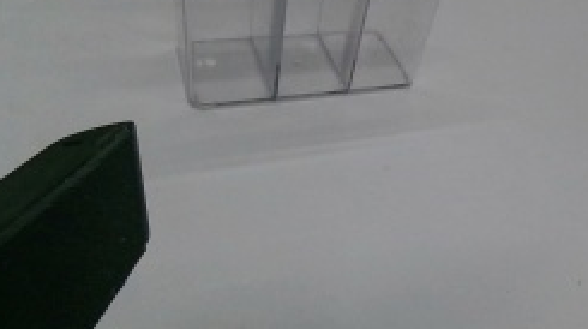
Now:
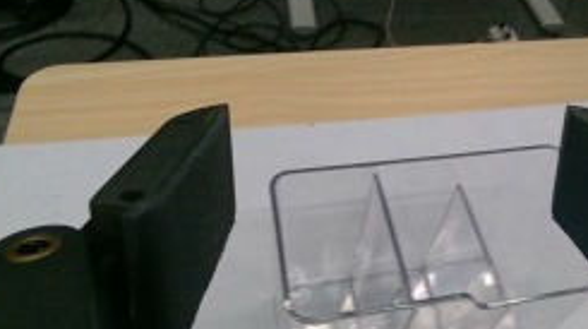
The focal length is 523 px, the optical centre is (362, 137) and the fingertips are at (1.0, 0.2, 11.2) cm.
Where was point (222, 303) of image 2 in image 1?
[126, 50]
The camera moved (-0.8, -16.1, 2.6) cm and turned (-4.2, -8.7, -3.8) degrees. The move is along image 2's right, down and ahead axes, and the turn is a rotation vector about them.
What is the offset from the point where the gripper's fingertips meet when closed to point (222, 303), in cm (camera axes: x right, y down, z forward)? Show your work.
In image 1: (126, 50)
Lens distortion: small
With the camera's turn undone = (126, 50) rotated by (4.2, 8.7, 3.8) degrees = (220, 3)
Parallax in y = 3 − 303 = -300 px
Pixels from centre = 3 − 137 = -134 px
Depth = (focal length × move down − pixels from centre × move ahead) ÷ parallax = (523 × (-16.1) − (-134) × 2.6) ÷ (-300) = (-8420.3 − (-348.4)) ÷ (-300) = -8071.9 ÷ (-300) = 26.9 cm
Right of the camera = (x − centre x) × depth ÷ focal length = (222 − 362) × 26.9 ÷ 523 = -7.2 cm
Down from the camera = (y − centre y) × depth ÷ focal length = (303 − 137) × 26.9 ÷ 523 = 8.5 cm
Offset = (right, down, depth) − fingertips = (-7.2, 8.5, 26.9) − (1.0, 0.2, 11.2) = (-8.2, 8.3, 15.7) cm
Between the fingers? no
